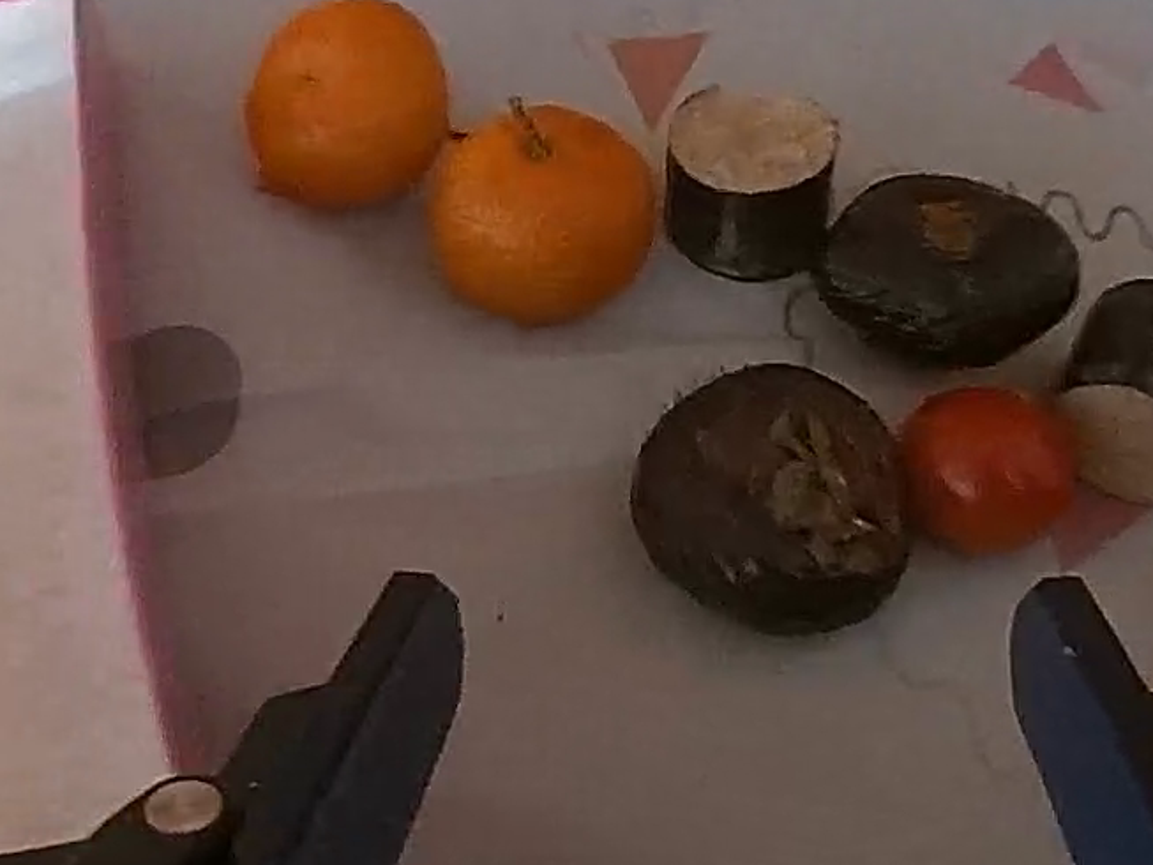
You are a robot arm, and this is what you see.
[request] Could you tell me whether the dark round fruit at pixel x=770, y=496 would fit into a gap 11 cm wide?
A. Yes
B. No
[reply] A
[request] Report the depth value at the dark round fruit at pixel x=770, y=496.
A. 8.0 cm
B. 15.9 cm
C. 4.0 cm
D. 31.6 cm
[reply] B
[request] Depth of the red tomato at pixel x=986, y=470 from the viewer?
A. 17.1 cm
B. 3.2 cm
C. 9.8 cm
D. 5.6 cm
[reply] A
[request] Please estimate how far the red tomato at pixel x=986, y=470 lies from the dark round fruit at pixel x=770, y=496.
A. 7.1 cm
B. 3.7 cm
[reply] B
